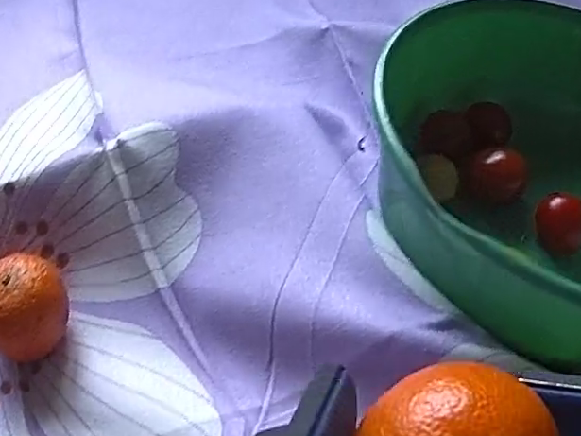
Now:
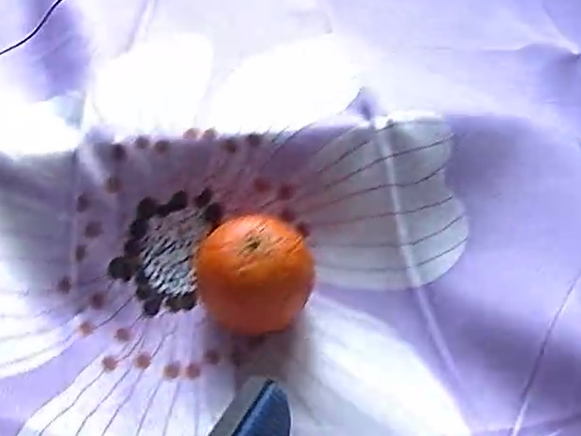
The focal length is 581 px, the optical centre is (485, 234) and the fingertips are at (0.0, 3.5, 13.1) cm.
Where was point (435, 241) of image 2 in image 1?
[173, 242]
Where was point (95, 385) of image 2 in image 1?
out of view
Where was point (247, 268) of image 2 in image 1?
[2, 302]
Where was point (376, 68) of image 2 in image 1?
[119, 93]
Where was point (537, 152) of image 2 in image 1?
[255, 136]
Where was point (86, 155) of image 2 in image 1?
out of view
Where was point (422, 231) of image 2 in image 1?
[161, 235]
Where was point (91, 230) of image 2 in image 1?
out of view
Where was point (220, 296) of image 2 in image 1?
out of view
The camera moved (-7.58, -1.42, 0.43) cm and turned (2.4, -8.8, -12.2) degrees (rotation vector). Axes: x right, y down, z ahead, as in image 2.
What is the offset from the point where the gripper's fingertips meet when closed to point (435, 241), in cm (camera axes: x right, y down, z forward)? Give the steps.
In image 1: (173, 242)
Lens distortion: too large to triangulate
Depth by eye: about 23.1 cm
Right of the camera = (x - centre x) * depth / focal length = (435 - 485) * 23.1 / 581 = -2.0 cm
Down from the camera = (y - centre y) * depth / focal length = (241 - 234) * 23.1 / 581 = 0.3 cm
From the fingertips = (right, down, depth) - fingertips = (-2.0, 0.3, 23.1) - (0.0, 3.5, 13.1) = (-2.0, -3.2, 10.0) cm
Between the fingers? no
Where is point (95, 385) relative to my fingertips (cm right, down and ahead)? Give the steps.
In image 1: out of view, so can't triangulate
Depth by eye: about 16.2 cm
Right of the camera: about -13.4 cm
Down from the camera: about 5.2 cm
From the fingertips = (right, down, depth) - fingertips = (-13.4, 5.2, 16.2) - (0.0, 3.5, 13.1) = (-13.4, 1.7, 3.1) cm
Between the fingers? no
